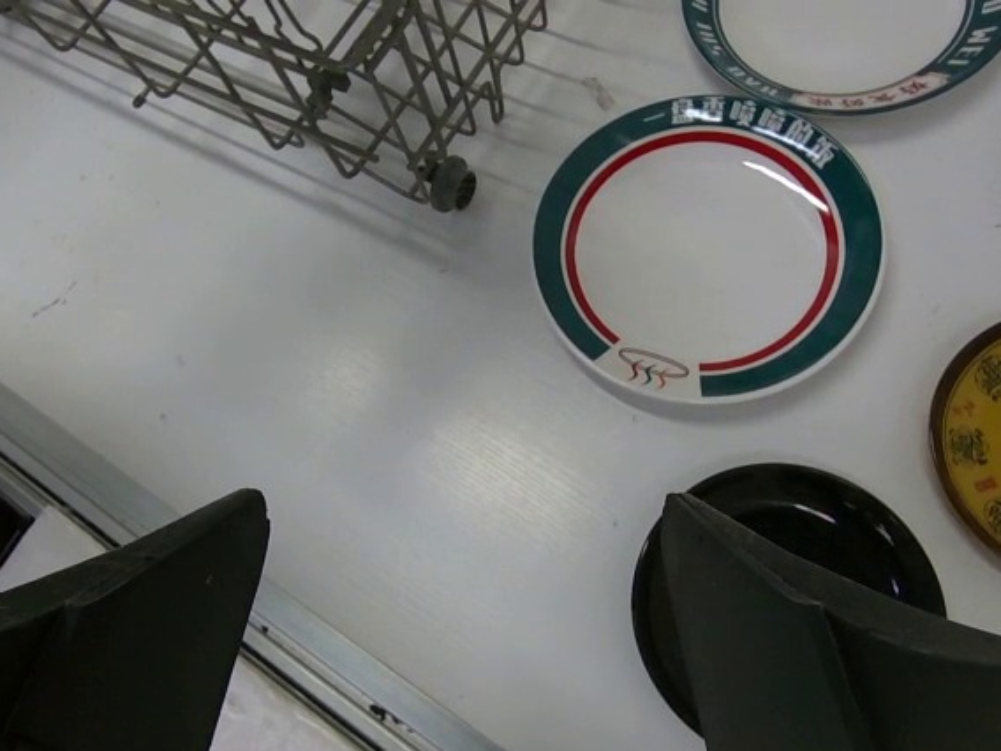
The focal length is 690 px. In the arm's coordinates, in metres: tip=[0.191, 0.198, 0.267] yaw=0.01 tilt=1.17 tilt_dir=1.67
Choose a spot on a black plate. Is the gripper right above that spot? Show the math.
Black plate: at (822, 519)
Spot straight below the gripper: (575, 580)
Error right in the image: about 0.130 m
Error up in the image: about 0.030 m
Image right, in the arm's axes = (cos(yaw), sin(yaw)) = (cos(0.01), sin(0.01)) = (1.000, 0.010)
Image up, in the arm's axes = (-sin(yaw), cos(yaw)) = (-0.010, 1.000)
Move = error right * image right + error up * image up = 0.130 * (1.000, 0.010) + 0.030 * (-0.010, 1.000) = (0.130, 0.031) m
New position = tip + move = (0.191, 0.198) + (0.130, 0.031) = (0.321, 0.229) m
Distance to move = sqrt(0.130^2 + 0.031^2) = 0.134 m
Lined up (within 0.02 m)? 0.134 >= 0.02, so no
